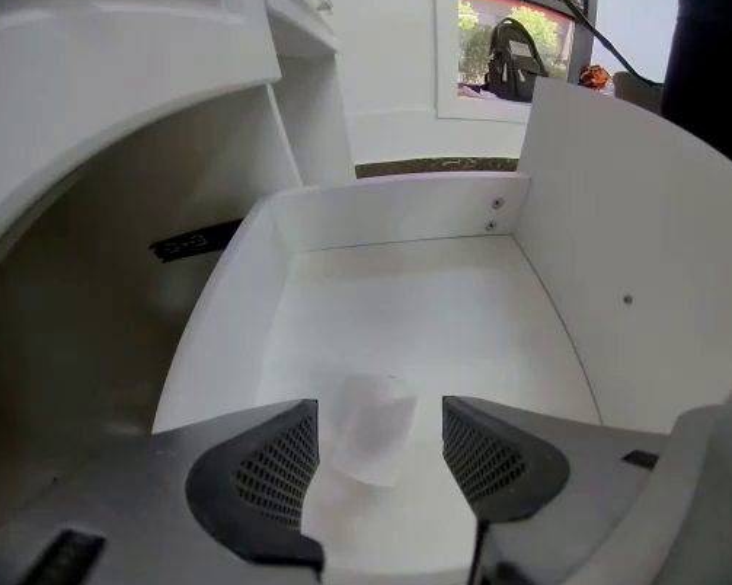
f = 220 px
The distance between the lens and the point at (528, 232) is 21.2 centimetres.
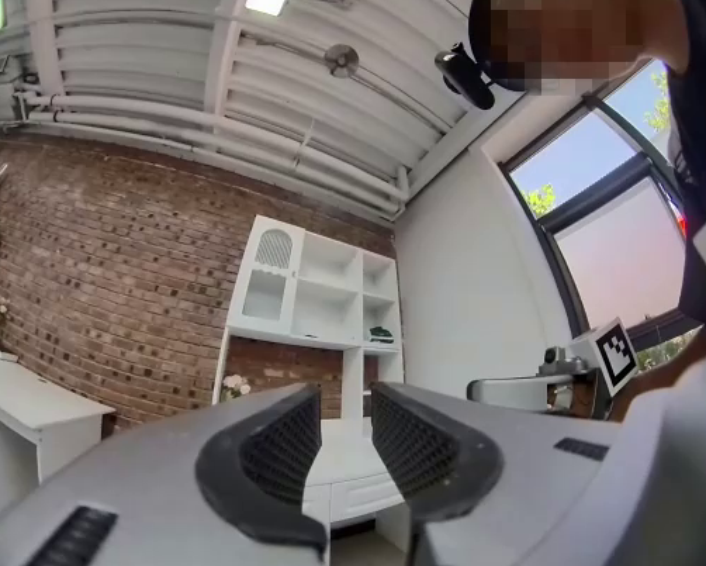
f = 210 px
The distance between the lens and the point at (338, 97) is 129.3 centimetres.
